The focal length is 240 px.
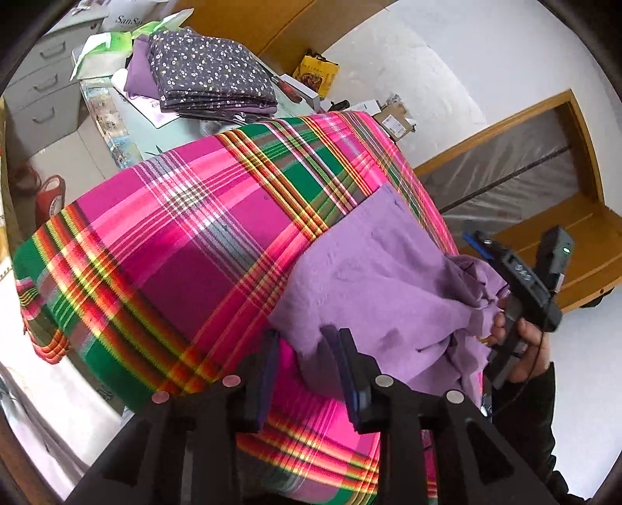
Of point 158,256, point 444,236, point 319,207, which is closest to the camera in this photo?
point 158,256

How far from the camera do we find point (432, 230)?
503mm

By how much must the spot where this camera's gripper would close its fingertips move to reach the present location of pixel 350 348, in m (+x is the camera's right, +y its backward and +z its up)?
(0.018, 0.032, 0.002)

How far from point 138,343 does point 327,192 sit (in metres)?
0.205

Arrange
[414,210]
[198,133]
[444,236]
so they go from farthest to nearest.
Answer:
[444,236] → [414,210] → [198,133]

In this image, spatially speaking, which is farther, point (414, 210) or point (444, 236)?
point (444, 236)

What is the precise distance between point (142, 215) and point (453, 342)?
1.252 ft

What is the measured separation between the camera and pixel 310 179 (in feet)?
0.704

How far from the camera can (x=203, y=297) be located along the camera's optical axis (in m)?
0.112

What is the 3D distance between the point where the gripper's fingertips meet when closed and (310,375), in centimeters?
2.5

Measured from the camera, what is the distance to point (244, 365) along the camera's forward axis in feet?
0.282

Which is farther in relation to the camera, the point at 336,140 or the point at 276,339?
the point at 336,140

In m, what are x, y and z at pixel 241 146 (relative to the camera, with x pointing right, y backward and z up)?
(-0.054, -0.167, 0.101)

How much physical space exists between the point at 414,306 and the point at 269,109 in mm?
452

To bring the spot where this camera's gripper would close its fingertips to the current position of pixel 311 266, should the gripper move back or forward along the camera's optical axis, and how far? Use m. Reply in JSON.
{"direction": "forward", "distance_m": 0.025}

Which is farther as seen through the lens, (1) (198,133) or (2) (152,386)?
(1) (198,133)

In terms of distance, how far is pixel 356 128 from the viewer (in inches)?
15.32

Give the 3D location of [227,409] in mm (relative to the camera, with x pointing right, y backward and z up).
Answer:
(-26, -63, -43)

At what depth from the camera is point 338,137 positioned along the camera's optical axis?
308mm

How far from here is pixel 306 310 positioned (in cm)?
13.2

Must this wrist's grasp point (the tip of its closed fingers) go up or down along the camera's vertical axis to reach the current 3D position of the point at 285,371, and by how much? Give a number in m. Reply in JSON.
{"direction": "down", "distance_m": 0.023}

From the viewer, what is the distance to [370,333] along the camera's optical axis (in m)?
0.176

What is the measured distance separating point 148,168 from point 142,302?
80 millimetres

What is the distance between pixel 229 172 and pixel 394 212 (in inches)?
8.11

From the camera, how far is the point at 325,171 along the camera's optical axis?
0.241m

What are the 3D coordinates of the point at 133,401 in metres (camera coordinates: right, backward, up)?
(-0.075, -0.071, -0.055)
